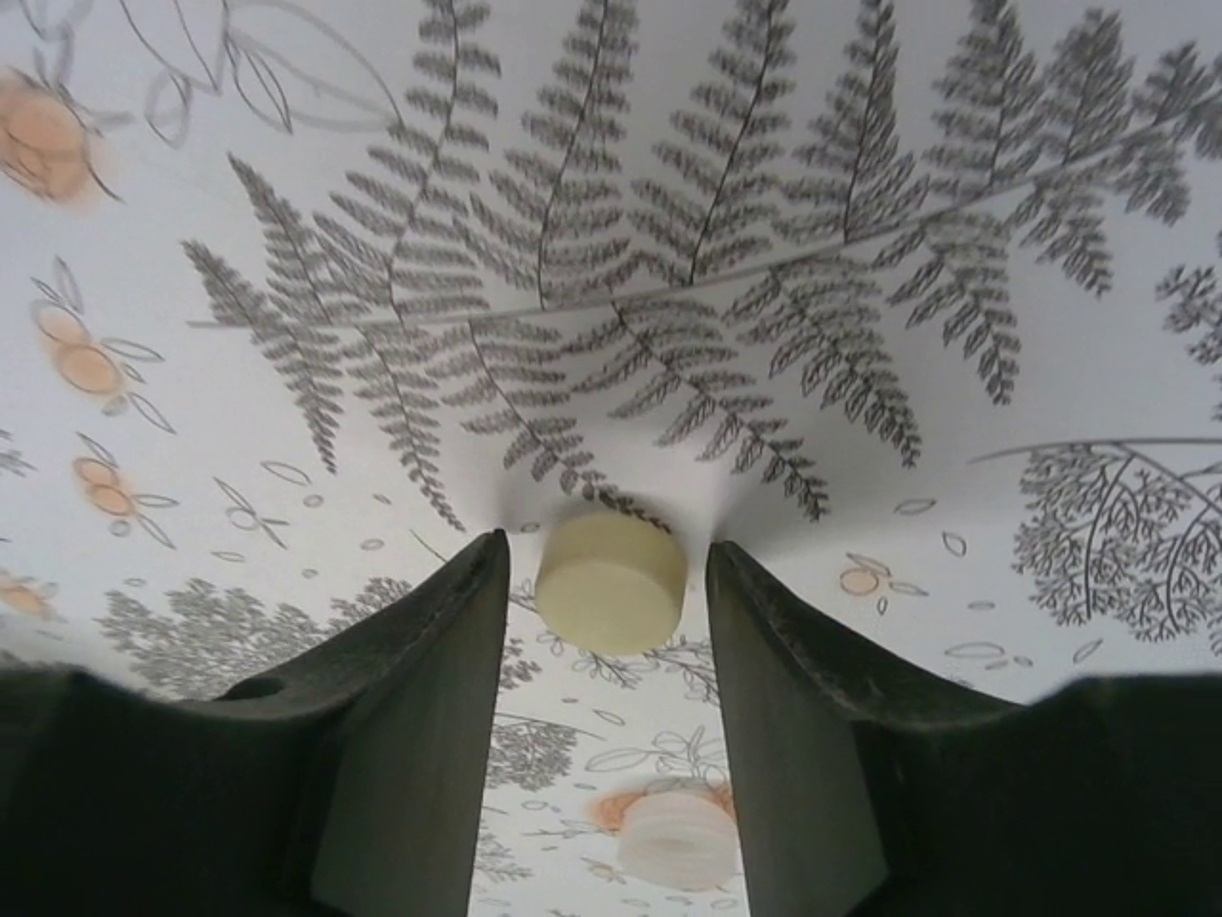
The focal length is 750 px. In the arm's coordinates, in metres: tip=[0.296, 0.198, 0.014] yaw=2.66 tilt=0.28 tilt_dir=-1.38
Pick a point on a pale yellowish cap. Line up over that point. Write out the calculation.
Pale yellowish cap: pixel (611, 579)
Spot straight below the gripper: (605, 552)
Gap right in the image: about 0.004 m
Gap up in the image: about 0.002 m
Image right, in the arm's axes = (cos(yaw), sin(yaw)) = (cos(2.66), sin(2.66)) = (-0.886, 0.463)
Image up, in the arm's axes = (-sin(yaw), cos(yaw)) = (-0.463, -0.886)
Move = gap right * image right + gap up * image up = 0.004 * (-0.886, 0.463) + 0.002 * (-0.463, -0.886) = (-0.004, 0.000) m
New position = tip + move = (0.296, 0.198) + (-0.004, 0.000) = (0.292, 0.198) m
Length of the move = sqrt((-0.004)^2 + 0.000^2) = 0.004 m
Lined up to begin with (within 0.02 m)? 0.004 < 0.02, so yes
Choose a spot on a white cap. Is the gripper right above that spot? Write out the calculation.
White cap: pixel (674, 837)
Spot straight below the gripper: (605, 552)
Gap right in the image: about 0.020 m
Gap up in the image: about -0.120 m
Image right, in the arm's axes = (cos(yaw), sin(yaw)) = (cos(2.66), sin(2.66)) = (-0.886, 0.463)
Image up, in the arm's axes = (-sin(yaw), cos(yaw)) = (-0.463, -0.886)
Move = gap right * image right + gap up * image up = 0.020 * (-0.886, 0.463) + (-0.120) * (-0.463, -0.886) = (0.038, 0.116) m
New position = tip + move = (0.296, 0.198) + (0.038, 0.116) = (0.334, 0.314) m
Length of the move = sqrt(0.038^2 + 0.116^2) = 0.122 m
Lined up (within 0.02 m)? 0.122 >= 0.02, so no
